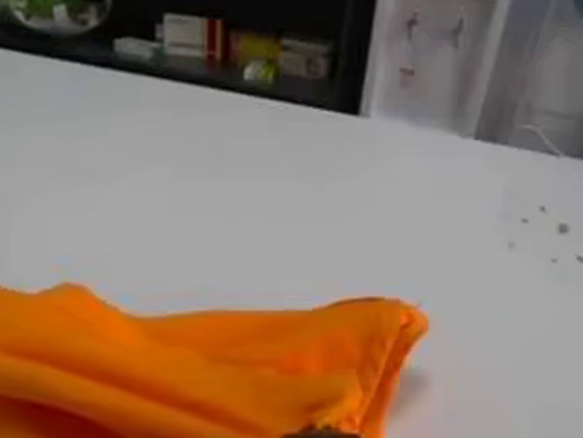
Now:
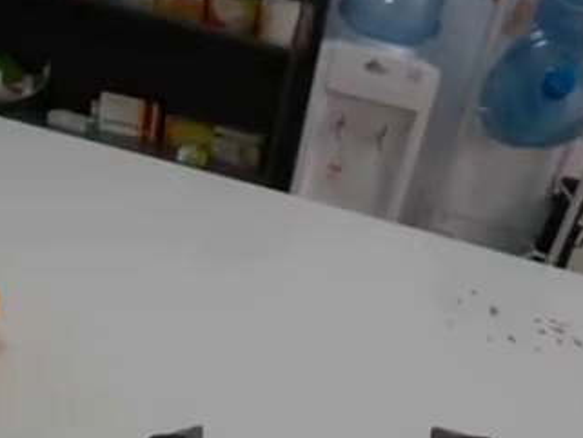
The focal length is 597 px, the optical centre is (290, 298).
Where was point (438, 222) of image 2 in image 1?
[522, 122]
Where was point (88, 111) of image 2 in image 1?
[152, 36]
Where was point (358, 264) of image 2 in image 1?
[418, 187]
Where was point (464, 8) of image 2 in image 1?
out of view
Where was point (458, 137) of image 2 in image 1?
[546, 23]
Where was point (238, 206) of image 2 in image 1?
[293, 133]
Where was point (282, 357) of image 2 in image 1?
[332, 293]
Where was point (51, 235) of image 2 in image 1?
[108, 182]
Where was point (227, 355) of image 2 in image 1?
[277, 295]
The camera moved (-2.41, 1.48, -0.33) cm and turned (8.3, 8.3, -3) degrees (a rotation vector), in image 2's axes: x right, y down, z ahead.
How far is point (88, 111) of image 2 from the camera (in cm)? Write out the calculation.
Match in image 1: (152, 36)
Lens distortion: small
Corrected for the turn = (152, 36) rotated by (-8.3, -8.3, 3) degrees = (79, 116)
Parallax in x = 79 - 88 = -9 px, too small to triangulate
Depth by eye ≈ 197.0 cm
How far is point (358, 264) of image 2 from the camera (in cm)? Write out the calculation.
Match in image 1: (418, 187)
Lens distortion: small
Corrected for the turn = (418, 187) rotated by (-8.3, -8.3, 3) degrees = (331, 281)
Parallax in x = 331 - 358 = -27 px
Pixels from centre = 331 - 290 = 41 px
Depth = (focal length × move right - pixels from centre × move ahead) / parallax = (597 × (-2.41) - 41 × (-0.33)) / (-27) = (-1438.77 - (-13.53)) / (-27) = -1425.24 / (-27) = 52.8 cm
